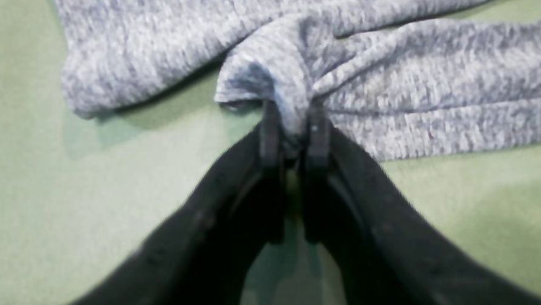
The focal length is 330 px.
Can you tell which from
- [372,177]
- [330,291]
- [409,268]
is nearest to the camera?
[409,268]

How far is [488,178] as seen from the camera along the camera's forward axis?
0.376ft

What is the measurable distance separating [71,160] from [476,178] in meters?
0.147

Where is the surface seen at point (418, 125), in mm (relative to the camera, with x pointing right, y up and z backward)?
(53, 10, -114)

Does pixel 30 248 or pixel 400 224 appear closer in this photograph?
pixel 400 224

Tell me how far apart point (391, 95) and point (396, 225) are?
2.48 inches

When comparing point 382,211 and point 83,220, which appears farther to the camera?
point 83,220

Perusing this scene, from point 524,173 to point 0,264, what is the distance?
0.188m

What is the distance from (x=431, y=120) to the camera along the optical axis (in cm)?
11.3

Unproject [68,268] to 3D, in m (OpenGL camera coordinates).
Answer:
(-0.068, -0.039, -0.117)

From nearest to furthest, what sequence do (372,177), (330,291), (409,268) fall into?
(409,268) < (372,177) < (330,291)

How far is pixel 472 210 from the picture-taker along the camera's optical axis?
0.373 ft

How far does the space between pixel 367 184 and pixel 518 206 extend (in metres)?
0.077

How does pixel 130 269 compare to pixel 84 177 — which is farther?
pixel 84 177

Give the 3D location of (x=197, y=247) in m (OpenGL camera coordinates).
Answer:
(-0.014, -0.019, -0.066)

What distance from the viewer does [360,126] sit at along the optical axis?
11.5 cm

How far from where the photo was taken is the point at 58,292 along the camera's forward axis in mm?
116

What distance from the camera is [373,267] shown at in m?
0.064

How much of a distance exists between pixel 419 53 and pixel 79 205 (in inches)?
5.25

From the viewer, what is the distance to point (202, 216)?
7.2 cm

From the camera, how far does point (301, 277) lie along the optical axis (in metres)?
0.113

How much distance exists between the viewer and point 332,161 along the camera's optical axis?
3.37 inches

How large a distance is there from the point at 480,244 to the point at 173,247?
105 mm
